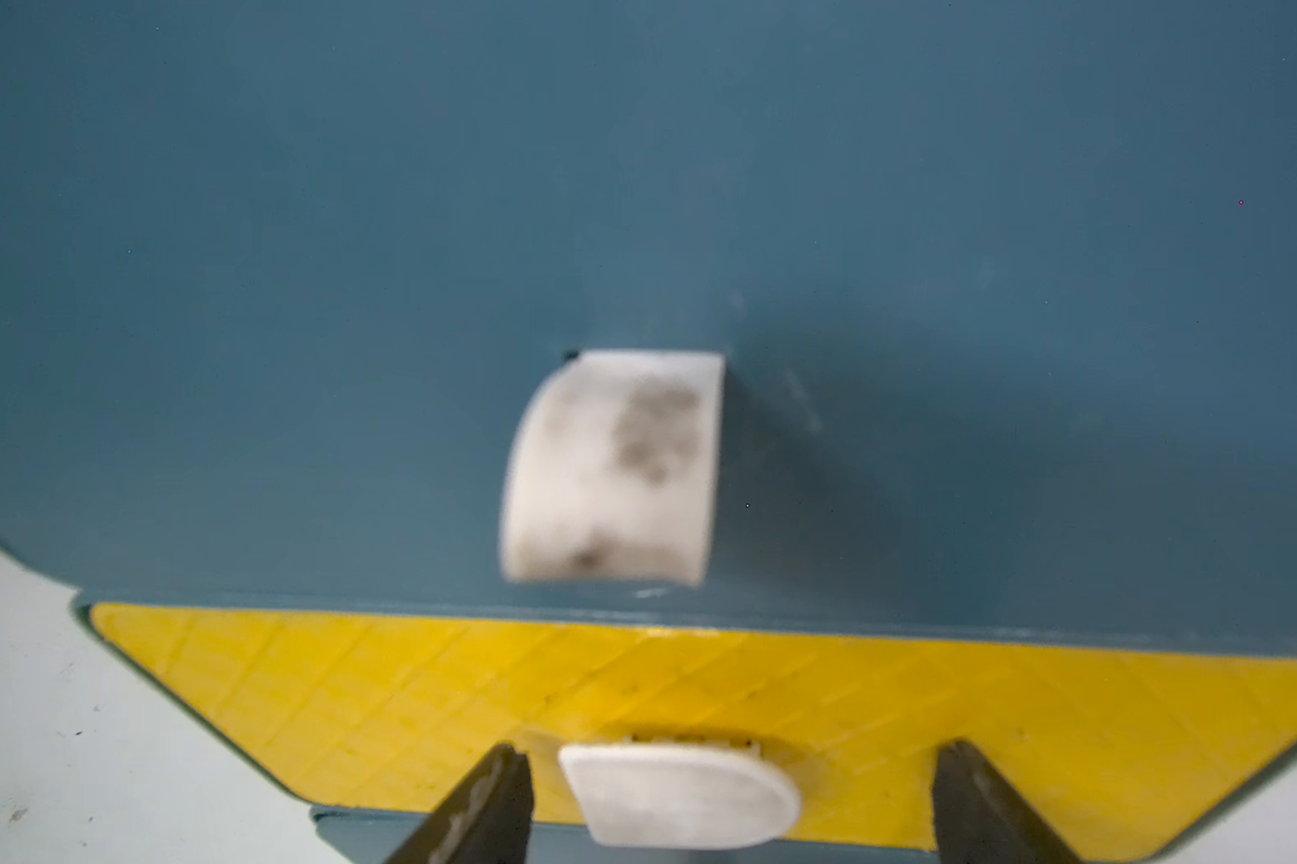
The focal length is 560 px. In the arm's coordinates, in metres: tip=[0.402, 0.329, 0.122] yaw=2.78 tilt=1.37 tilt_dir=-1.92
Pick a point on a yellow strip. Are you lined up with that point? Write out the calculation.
Yellow strip: pixel (368, 705)
Going straight down, the gripper lands at: (721, 774)
Error right in the image ≈ -0.062 m
Error up in the image ≈ 0.008 m
Image right, in the arm's axes = (cos(yaw), sin(yaw)) = (cos(2.78), sin(2.78)) = (-0.935, 0.354)
Image up, in the arm's axes = (-sin(yaw), cos(yaw)) = (-0.354, -0.935)
Move = error right · image right + error up · image up = -0.062 · (-0.935, 0.354) + 0.008 · (-0.354, -0.935) = (0.055, -0.029) m
New position = tip + move = (0.402, 0.329) + (0.055, -0.029) = (0.457, 0.300) m
Distance to move = √(0.055² + (-0.029)²) = 0.062 m
Lined up (within 0.02 m)? 0.062 ≥ 0.02, so no
